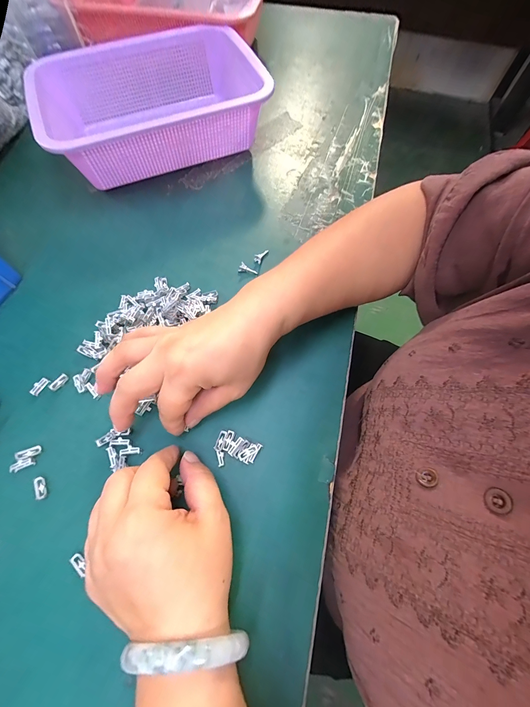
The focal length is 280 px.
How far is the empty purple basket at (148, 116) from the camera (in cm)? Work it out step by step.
Endpoints: (32, 135), (271, 75)
Actual size: about 31.3 cm
Size in the image = sqrt((271 - 32)^2 + (135 - 75)^2) = 246 px
Distance from the camera = focal length * actual size / size in the image = 280 * 31.3 / 246 = 35.6 cm
